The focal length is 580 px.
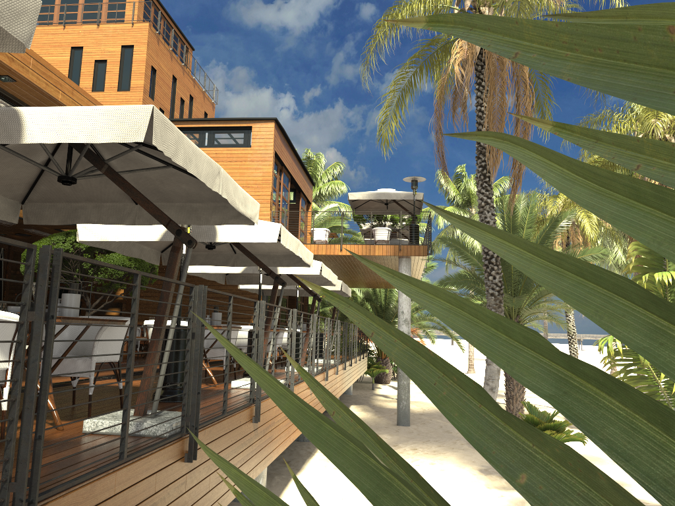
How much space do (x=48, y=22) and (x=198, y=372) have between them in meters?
30.0

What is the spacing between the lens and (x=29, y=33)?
6.81ft

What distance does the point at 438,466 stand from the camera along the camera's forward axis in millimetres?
11197

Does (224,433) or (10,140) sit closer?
(10,140)

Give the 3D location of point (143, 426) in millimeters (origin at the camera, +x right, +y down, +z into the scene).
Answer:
(-1251, 1192, 3768)

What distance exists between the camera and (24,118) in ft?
10.5

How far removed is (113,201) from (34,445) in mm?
3724

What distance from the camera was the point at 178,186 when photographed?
5.26 m

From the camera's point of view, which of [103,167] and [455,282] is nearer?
[103,167]

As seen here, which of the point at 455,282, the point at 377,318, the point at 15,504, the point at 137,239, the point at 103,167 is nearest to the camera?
the point at 377,318

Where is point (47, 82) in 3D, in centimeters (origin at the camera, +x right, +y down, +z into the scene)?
(-289, -159, 583)

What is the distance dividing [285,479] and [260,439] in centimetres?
422

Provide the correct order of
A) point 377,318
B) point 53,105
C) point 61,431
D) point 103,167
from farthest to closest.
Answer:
point 53,105 → point 103,167 → point 61,431 → point 377,318

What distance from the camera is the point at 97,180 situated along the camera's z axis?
5259 mm

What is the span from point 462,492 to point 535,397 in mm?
19487

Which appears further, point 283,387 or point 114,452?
point 114,452

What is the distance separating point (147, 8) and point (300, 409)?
3438cm

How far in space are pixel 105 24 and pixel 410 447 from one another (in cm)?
2477

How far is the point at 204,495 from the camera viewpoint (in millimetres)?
4183

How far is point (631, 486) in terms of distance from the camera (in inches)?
406

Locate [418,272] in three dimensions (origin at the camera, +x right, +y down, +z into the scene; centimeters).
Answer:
(291, 110, 2107)

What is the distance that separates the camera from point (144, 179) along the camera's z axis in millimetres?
5202

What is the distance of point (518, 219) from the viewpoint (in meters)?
14.3
